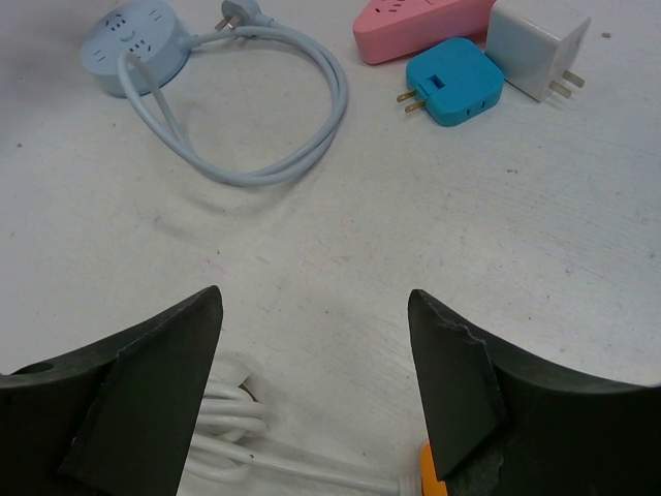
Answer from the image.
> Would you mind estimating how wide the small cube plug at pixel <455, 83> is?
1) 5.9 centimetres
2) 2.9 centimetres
1) 5.9 centimetres
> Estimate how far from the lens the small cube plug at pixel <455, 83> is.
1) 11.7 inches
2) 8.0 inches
1) 11.7 inches
